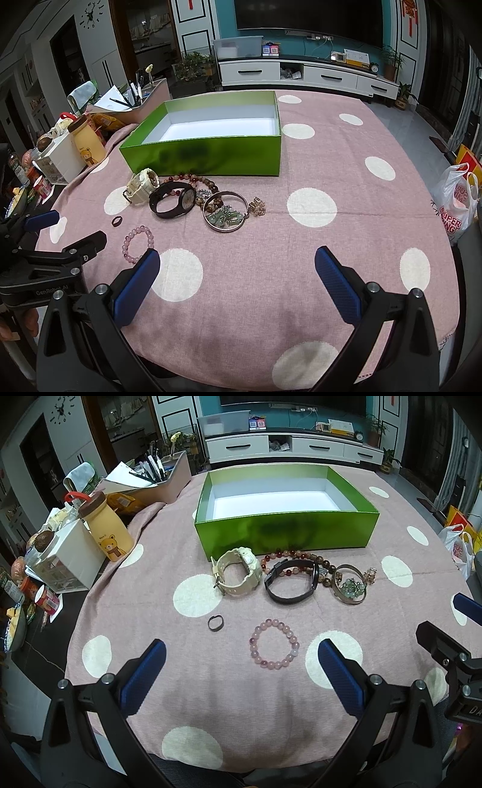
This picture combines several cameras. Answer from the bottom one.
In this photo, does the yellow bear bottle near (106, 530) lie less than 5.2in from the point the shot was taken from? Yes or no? no
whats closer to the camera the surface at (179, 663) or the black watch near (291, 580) the surface at (179, 663)
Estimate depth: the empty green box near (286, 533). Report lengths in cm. 24.5cm
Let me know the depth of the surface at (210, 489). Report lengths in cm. 34.4cm
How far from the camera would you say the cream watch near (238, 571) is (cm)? 26.8cm
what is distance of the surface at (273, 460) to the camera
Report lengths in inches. 62.0in
